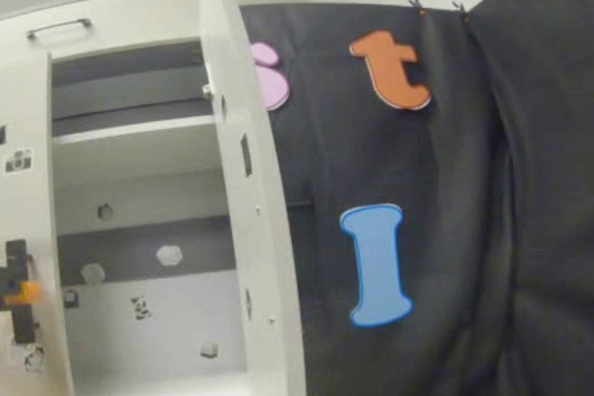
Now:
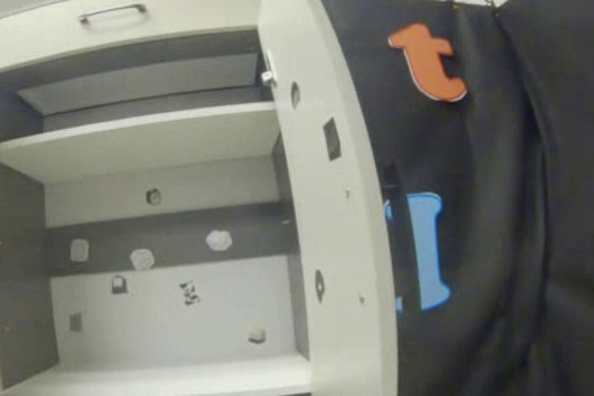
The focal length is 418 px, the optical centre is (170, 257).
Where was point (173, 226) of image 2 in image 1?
[124, 240]
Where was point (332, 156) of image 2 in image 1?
[248, 170]
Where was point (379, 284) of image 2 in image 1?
[284, 305]
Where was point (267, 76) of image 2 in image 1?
[206, 88]
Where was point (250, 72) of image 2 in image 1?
[195, 84]
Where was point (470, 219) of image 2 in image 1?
[433, 229]
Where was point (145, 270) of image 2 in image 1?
[96, 284]
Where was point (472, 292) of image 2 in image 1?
[435, 304]
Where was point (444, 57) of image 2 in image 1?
[408, 65]
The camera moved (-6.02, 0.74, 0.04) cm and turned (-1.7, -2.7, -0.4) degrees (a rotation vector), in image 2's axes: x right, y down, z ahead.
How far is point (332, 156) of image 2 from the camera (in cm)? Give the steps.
Same point in image 1: (248, 170)
Lens distortion: too large to triangulate
Depth ≈ 34.6 cm
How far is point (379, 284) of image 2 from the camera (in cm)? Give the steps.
Same point in image 1: (284, 305)
Lens distortion: too large to triangulate
Depth ≈ 27.8 cm
